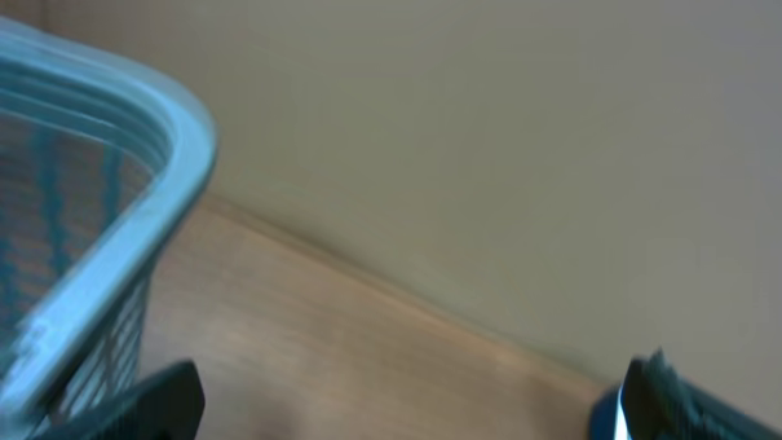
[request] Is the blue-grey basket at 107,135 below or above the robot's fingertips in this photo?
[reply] Above.
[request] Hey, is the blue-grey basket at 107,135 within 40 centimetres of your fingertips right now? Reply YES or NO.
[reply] YES.
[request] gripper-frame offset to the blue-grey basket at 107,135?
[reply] Left 16.5 centimetres, then up 2.2 centimetres, then forward 15.3 centimetres.
